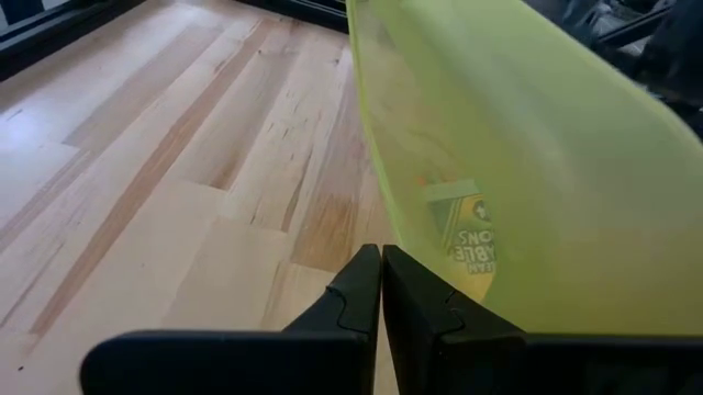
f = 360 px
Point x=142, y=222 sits 213 mm from the camera.
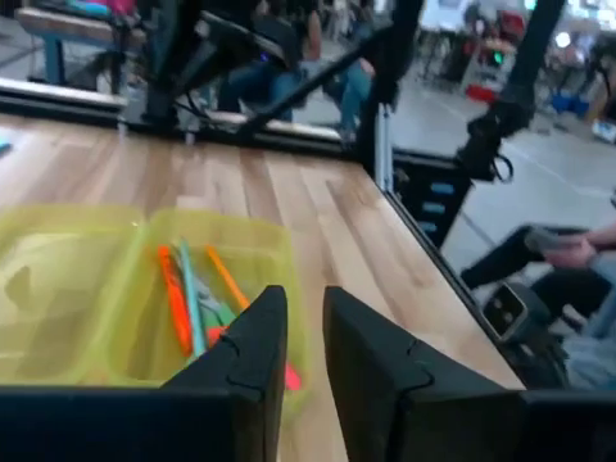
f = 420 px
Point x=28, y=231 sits 383 mm from the camera.
